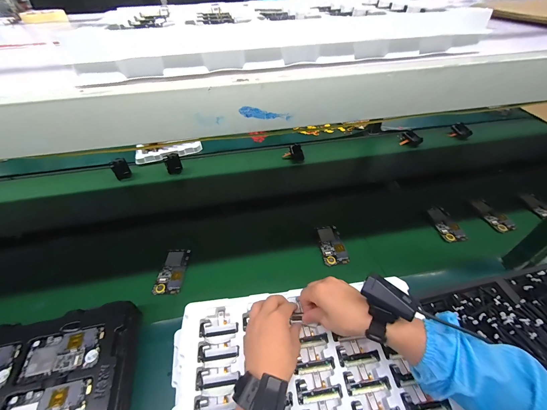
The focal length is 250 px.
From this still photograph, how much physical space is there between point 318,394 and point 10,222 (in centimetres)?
92.2

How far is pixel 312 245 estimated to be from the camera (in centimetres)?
66.5

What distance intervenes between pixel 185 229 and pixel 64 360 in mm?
356

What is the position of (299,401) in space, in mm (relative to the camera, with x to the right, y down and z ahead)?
(38, 295, 372)

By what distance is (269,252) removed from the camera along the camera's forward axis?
658mm

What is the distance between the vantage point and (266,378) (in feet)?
0.962

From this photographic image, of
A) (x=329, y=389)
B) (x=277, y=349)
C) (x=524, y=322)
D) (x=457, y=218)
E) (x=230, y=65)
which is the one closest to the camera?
(x=230, y=65)

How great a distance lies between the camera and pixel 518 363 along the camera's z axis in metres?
0.292

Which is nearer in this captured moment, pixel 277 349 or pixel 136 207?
pixel 277 349

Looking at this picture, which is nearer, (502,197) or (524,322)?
(524,322)

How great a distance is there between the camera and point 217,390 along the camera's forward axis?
1.277ft

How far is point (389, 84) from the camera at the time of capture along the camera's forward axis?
0.841 feet

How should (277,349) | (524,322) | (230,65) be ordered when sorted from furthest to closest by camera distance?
(524,322)
(277,349)
(230,65)

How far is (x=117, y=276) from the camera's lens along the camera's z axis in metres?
0.605

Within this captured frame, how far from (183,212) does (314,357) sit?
51.5cm

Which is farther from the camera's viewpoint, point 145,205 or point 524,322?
point 145,205

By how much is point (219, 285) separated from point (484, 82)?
23.12 inches

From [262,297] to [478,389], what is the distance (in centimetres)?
32.2

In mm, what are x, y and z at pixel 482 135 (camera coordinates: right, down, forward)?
(849, -283, 1010)

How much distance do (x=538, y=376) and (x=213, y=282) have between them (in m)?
0.542

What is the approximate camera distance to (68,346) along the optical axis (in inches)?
17.47

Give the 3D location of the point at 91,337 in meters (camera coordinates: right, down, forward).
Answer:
(-0.333, 0.243, 0.454)

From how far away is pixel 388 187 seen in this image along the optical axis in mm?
813
